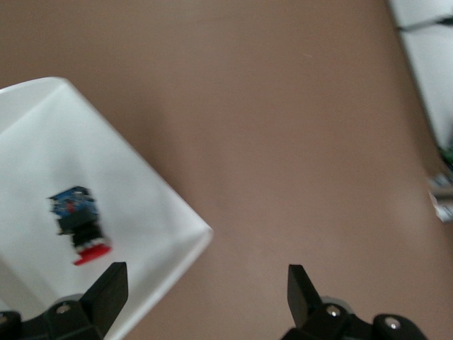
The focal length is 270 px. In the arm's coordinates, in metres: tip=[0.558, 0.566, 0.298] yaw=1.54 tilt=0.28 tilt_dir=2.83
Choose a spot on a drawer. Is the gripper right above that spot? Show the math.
Drawer: pixel (64, 142)
Where the gripper would land: (206, 235)
Gap right in the image ≈ -0.169 m
Gap up in the image ≈ 0.120 m
Image right, in the arm's axes = (cos(yaw), sin(yaw)) = (cos(1.54), sin(1.54)) = (0.031, 1.000)
Image up, in the arm's axes = (-sin(yaw), cos(yaw)) = (-1.000, 0.031)
Move = gap right × image right + gap up × image up = -0.169 × (0.031, 1.000) + 0.120 × (-1.000, 0.031) = (-0.125, -0.165) m
New position = tip + move = (0.558, 0.566) + (-0.125, -0.165) = (0.433, 0.401) m
Length of the move = √((-0.125)² + (-0.165)²) = 0.207 m
Lined up (within 0.02 m)? 0.207 ≥ 0.02, so no
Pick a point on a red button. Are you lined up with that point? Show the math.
Red button: pixel (93, 254)
Where the gripper would land: (206, 235)
Gap right in the image ≈ -0.127 m
Gap up in the image ≈ -0.010 m
Image right, in the arm's axes = (cos(yaw), sin(yaw)) = (cos(1.54), sin(1.54)) = (0.031, 1.000)
Image up, in the arm's axes = (-sin(yaw), cos(yaw)) = (-1.000, 0.031)
Move = gap right × image right + gap up × image up = -0.127 × (0.031, 1.000) + (-0.010) × (-1.000, 0.031) = (0.006, -0.127) m
New position = tip + move = (0.558, 0.566) + (0.006, -0.127) = (0.564, 0.439) m
Length of the move = √(0.006² + (-0.127)²) = 0.127 m
Lined up (within 0.02 m)? 0.127 ≥ 0.02, so no
